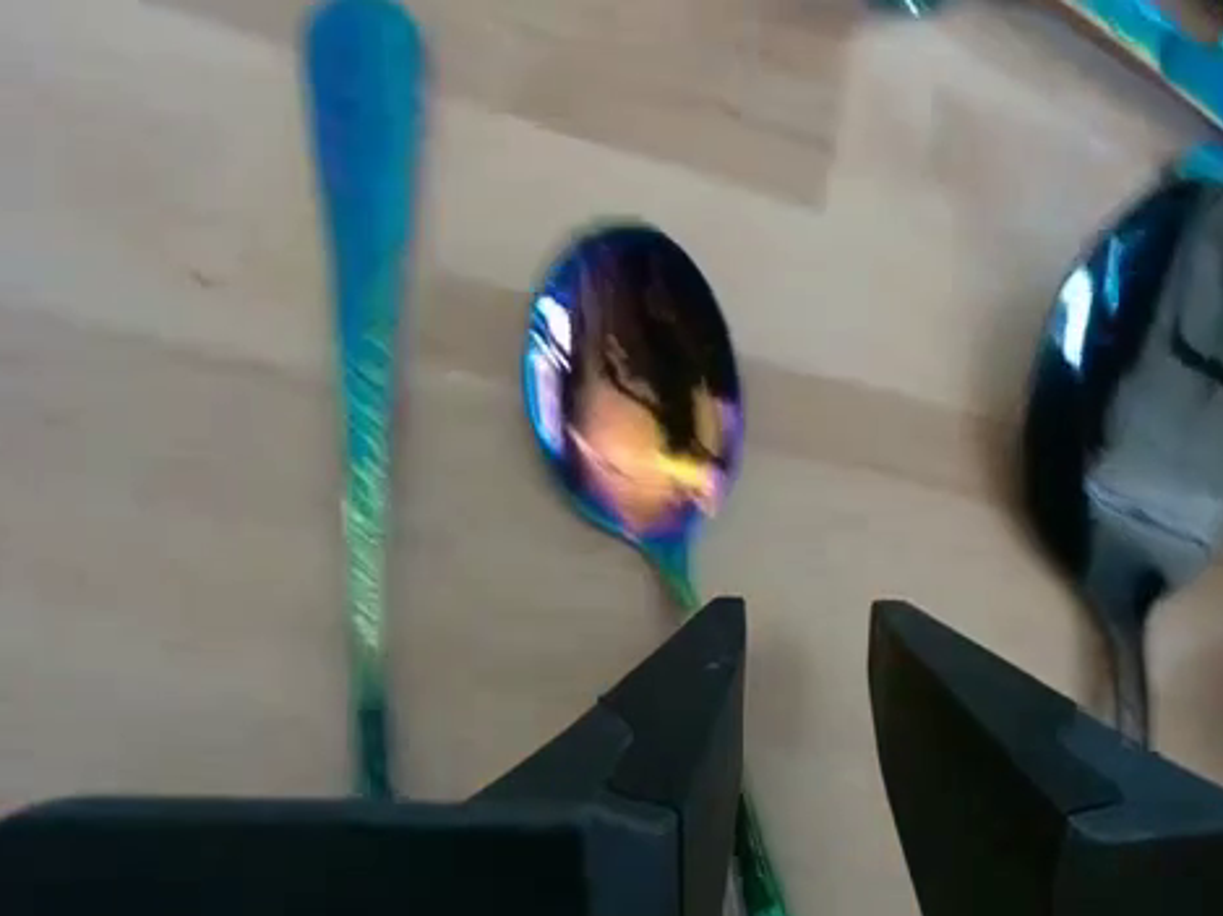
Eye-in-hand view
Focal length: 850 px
### Suppose a light puff of air blows the dark spoon at column 1156, row 353 slightly toward the camera's left. Do the dark spoon at column 1156, row 353 and the rainbow spoon at column 363, row 43 end up closer together or further apart?
closer together

### If the iridescent spoon at column 629, row 361 tows the dark spoon at column 1156, row 353 behind it, which way is the pair heading in the image, right or left?
left

### If every pixel's y is replaced by the image height minus y, which side of the iridescent spoon at column 629, row 361 does the rainbow spoon at column 363, row 43 land on, left or right?
left

